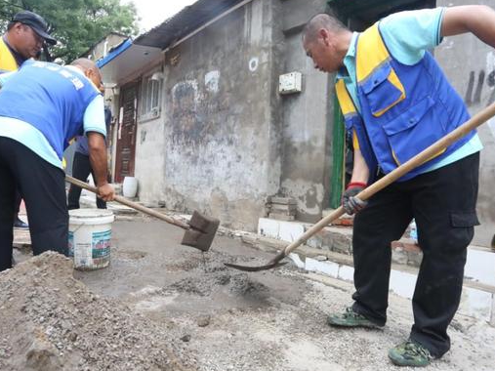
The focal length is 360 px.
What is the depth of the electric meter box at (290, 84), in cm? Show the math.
Edges: (278, 82), (302, 82)
Real span ≈ 29.8 cm
Apparent span = 302 - 278 = 24 px
Depth = focal length · real span / apparent span = 360 · 29.8 / 24 = 447.0 cm
